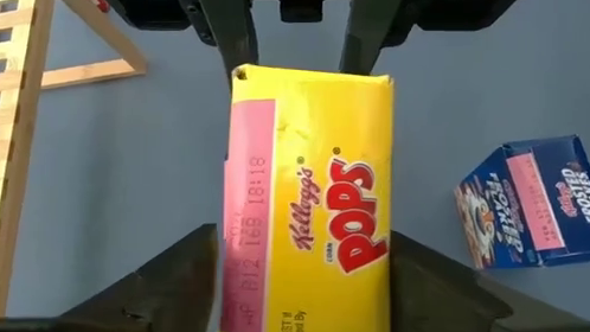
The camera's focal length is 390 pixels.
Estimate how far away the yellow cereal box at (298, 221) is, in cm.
9.2
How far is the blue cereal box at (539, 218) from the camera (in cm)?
22.0
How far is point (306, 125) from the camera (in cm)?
9.1
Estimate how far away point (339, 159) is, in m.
0.089
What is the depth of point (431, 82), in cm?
37.2
